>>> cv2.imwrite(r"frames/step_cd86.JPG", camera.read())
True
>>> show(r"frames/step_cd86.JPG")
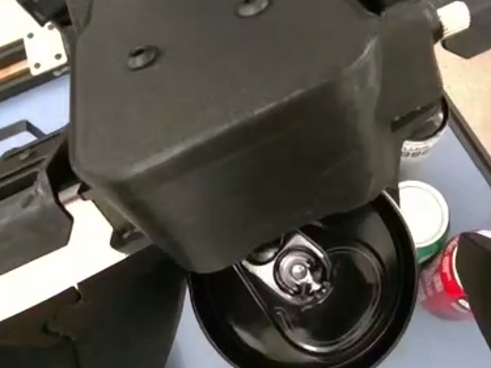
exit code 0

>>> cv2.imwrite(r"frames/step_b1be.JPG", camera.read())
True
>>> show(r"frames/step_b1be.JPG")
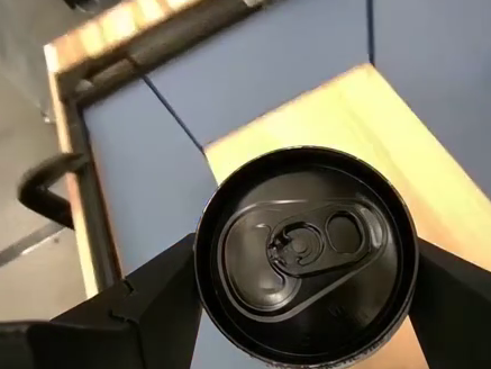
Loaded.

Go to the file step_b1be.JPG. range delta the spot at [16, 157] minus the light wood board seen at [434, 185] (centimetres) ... 150.7
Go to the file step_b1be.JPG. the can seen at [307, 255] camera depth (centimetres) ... 9.2
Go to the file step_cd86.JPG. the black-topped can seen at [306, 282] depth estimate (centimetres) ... 10.2
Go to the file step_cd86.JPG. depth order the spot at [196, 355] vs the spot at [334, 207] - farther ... spot at [196, 355]
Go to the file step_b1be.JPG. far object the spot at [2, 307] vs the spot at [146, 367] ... spot at [2, 307]
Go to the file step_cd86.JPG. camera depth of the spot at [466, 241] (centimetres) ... 9.8
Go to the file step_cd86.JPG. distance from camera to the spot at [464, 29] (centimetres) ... 11.4
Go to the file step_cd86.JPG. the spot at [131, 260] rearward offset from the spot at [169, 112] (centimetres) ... 2.7
